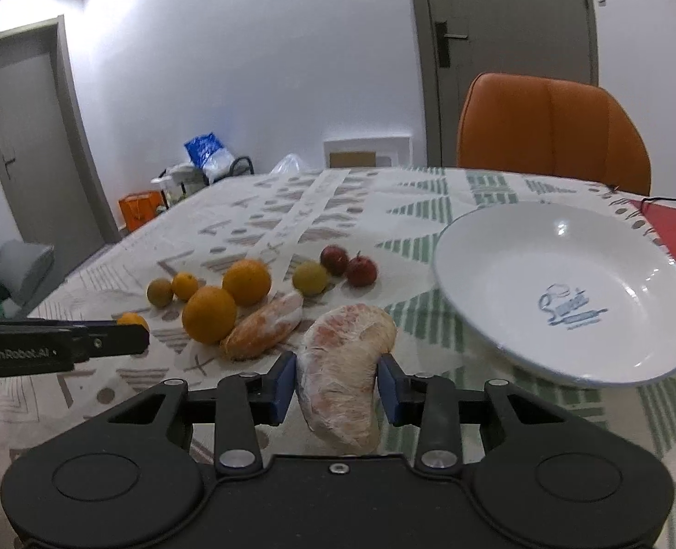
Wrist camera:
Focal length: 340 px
[request] What's the distance to the orange chair @ [551, 130] from the camera position, in inches?
[reply] ~24.1 inches.
[request] From where the camera is, is the peeled pomelo wedge @ [343, 369] the more distant one compared to point [125, 489]?
[reply] Yes.
[request] Depth reading at the white bowl @ [560, 250], in inches?
[reply] ~9.9 inches.
[request] Find the depth of the patterned tablecloth @ [246, 203]. Measure in inches.
[reply] ~18.6 inches.
[request] Is the gap between the camera and point [221, 143] smaller than 50 inches?
[reply] No.
